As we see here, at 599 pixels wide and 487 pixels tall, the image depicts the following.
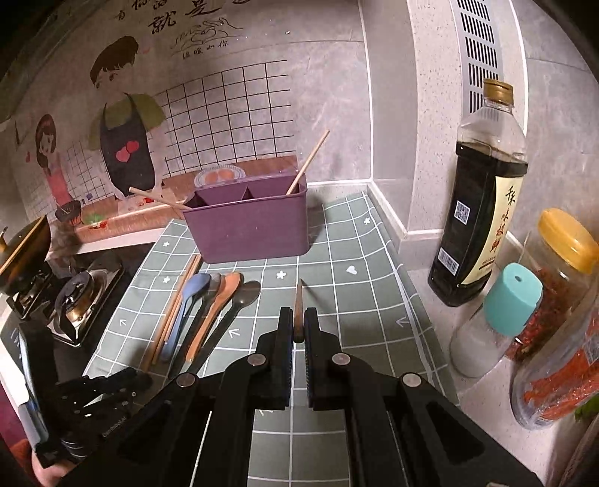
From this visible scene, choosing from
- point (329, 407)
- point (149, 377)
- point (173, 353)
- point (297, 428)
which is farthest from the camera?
point (173, 353)

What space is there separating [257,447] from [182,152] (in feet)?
1.660

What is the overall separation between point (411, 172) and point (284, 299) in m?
0.228

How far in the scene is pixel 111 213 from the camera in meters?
0.487

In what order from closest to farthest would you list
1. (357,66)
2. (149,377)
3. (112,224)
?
(149,377) < (357,66) < (112,224)

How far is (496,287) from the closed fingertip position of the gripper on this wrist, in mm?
161

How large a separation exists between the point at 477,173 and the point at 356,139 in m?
0.281

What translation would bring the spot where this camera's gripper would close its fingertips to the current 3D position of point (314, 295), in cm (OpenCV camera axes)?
(1.9, 1.6, 16.4)

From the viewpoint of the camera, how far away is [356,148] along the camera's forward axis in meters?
0.404

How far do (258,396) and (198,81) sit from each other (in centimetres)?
48.3

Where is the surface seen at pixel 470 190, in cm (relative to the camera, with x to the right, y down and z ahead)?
(16.6, -6.2, 17.3)

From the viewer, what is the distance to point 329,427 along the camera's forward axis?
0.528ft

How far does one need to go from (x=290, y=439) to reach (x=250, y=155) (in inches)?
17.77

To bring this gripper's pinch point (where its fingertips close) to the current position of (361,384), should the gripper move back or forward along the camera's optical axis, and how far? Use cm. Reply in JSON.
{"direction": "back", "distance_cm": 6.5}

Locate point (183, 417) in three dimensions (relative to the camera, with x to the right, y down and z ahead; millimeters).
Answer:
(-32, 46, 47)

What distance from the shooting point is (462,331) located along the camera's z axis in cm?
18.3

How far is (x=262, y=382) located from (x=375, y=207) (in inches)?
14.67

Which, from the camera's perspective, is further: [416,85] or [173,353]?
[173,353]

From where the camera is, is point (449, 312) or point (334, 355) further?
point (449, 312)

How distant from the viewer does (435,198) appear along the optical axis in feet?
0.835

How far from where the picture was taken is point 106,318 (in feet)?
0.907

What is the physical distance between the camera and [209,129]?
380 mm

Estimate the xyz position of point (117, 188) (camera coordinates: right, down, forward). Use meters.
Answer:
(-0.471, -0.170, 0.443)

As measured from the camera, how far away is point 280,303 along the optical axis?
289 mm

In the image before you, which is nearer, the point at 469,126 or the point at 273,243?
the point at 469,126

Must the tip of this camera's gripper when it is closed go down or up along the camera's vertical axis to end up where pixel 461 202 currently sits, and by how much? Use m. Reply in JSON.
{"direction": "up", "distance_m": 0.090}

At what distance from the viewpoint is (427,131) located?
20.4 cm
